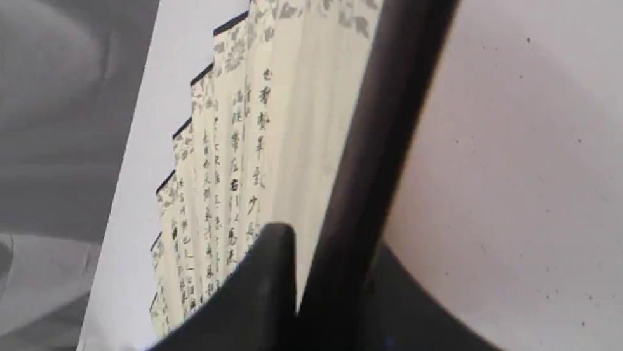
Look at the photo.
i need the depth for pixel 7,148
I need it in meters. 1.53 metres
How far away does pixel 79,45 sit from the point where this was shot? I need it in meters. 1.36 metres
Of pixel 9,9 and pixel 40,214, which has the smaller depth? pixel 9,9
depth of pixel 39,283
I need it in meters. 2.12 metres
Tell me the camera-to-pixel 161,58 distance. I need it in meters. 0.40 metres
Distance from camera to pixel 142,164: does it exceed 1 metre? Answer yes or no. no
